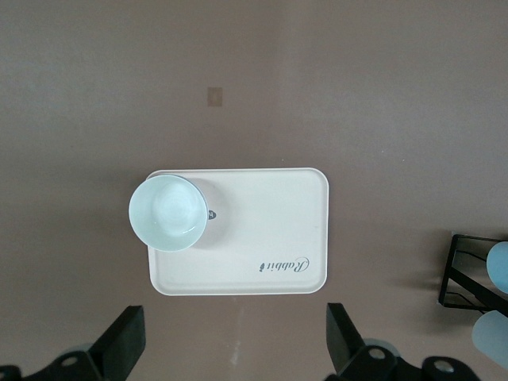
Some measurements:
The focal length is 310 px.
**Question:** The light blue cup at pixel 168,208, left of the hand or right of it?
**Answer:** It's left for the light blue cup at pixel 168,208.

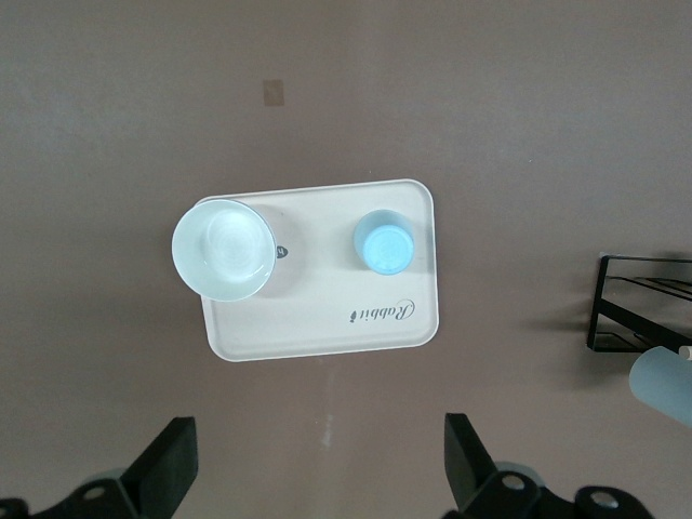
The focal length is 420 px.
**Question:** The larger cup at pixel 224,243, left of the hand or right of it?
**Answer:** It's left for the larger cup at pixel 224,243.

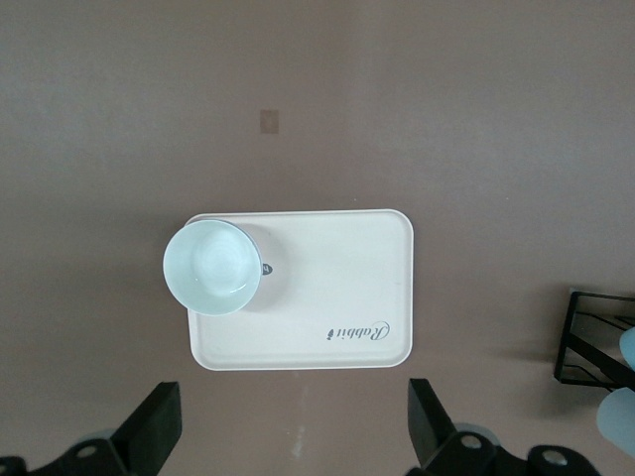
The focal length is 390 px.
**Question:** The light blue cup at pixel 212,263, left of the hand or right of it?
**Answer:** It's left for the light blue cup at pixel 212,263.

